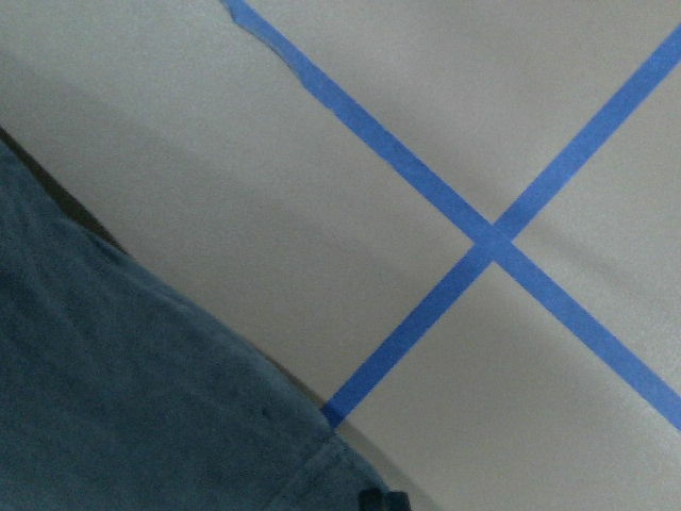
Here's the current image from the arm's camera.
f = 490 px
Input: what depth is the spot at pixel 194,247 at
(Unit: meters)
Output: It's 0.210 m away.
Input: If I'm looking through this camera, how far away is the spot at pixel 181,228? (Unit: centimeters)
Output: About 21.1 cm.
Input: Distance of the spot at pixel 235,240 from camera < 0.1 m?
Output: No.
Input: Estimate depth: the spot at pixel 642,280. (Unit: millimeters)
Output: The depth is 195 mm.
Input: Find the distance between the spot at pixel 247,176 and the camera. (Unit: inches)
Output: About 8.2 in from the camera.
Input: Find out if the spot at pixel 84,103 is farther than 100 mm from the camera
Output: Yes.
